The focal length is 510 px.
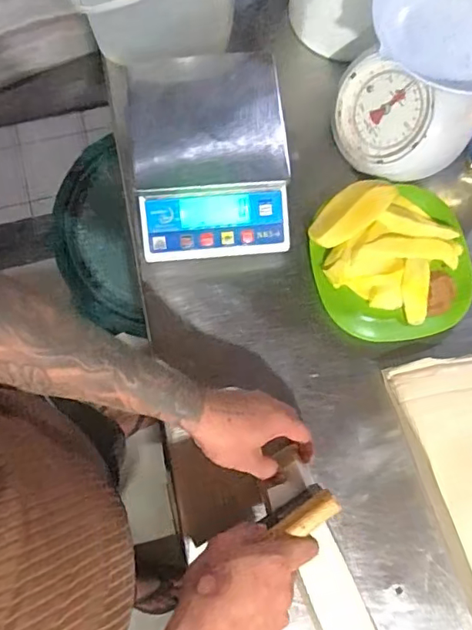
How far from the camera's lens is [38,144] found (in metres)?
1.541

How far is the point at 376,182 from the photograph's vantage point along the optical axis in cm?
64.0

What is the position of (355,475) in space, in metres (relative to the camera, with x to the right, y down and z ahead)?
(0.138, 0.184, 0.595)

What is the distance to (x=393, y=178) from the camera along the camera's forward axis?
0.653 meters

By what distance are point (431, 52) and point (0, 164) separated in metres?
1.363

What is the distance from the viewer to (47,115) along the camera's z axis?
154.9 centimetres

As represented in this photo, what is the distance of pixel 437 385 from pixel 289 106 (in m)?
0.439

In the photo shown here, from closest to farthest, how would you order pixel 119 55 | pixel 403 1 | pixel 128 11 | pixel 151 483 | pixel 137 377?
pixel 137 377 < pixel 403 1 < pixel 128 11 < pixel 119 55 < pixel 151 483

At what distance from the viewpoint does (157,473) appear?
133.2 centimetres

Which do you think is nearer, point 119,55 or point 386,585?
point 386,585

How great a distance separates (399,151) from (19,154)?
4.198ft

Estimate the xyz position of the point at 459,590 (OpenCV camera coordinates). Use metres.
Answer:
(0.241, 0.296, 0.559)

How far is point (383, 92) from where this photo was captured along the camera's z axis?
0.632 m

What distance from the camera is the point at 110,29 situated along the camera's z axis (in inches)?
25.17

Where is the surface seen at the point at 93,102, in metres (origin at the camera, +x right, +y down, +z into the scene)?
(-0.430, -0.644, 1.547)

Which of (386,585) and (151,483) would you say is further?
(151,483)

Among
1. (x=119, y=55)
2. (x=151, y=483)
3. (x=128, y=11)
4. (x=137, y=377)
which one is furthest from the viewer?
(x=151, y=483)

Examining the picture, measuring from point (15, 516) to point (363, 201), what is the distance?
50.1 cm

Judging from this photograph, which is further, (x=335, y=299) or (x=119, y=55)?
(x=119, y=55)

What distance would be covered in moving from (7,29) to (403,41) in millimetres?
1283

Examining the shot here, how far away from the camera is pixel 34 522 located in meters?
0.330

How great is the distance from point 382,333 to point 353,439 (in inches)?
5.17

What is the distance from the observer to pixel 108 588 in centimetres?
37.0
